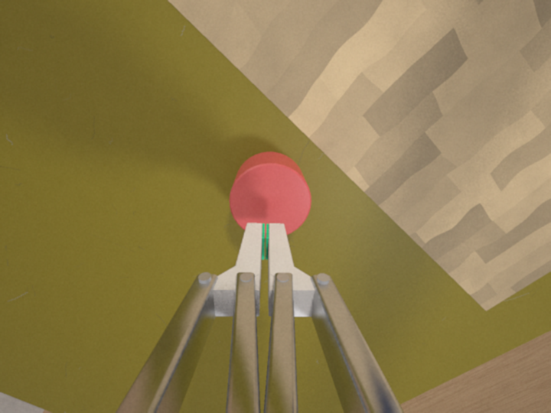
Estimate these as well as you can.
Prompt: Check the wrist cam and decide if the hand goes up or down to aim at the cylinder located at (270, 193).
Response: up

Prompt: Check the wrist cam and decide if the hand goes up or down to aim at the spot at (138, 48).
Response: up

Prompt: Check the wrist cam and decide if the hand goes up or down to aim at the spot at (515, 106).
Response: up

